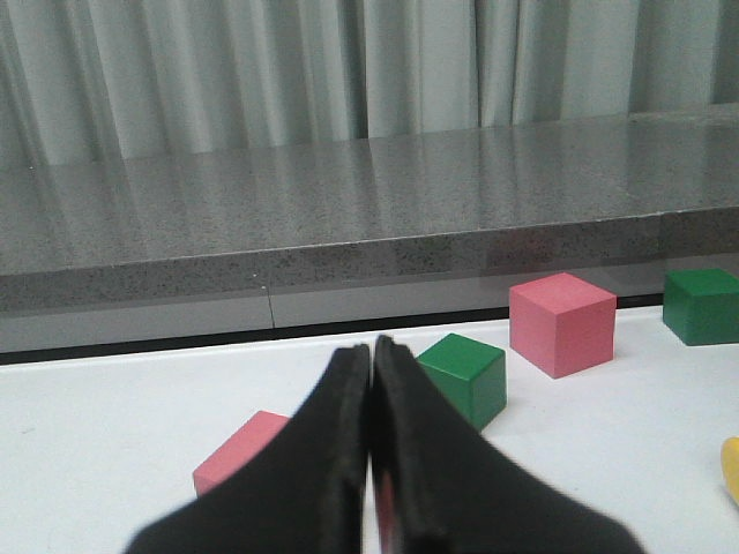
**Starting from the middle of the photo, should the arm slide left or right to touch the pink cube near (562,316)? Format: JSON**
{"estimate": "right"}

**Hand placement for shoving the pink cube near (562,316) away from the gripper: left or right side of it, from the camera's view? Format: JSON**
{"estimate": "left"}

